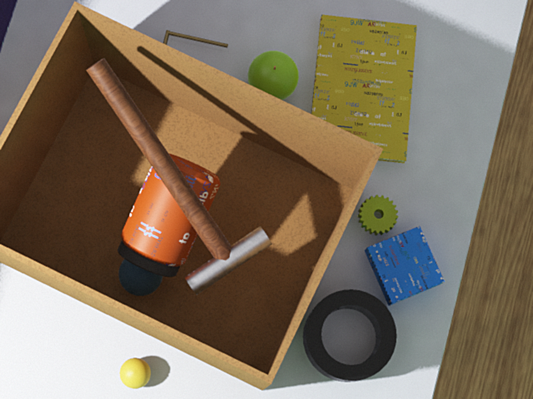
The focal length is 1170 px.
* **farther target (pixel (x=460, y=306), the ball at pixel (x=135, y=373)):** pixel (x=460, y=306)
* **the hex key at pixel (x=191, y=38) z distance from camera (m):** 1.6
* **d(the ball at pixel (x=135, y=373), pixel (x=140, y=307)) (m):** 0.1
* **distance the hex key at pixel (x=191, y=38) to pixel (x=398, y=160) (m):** 0.3
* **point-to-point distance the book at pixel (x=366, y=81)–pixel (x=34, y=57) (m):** 0.5
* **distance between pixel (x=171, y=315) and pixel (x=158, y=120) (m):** 0.3
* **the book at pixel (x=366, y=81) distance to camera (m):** 1.6
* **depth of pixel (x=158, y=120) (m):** 1.6
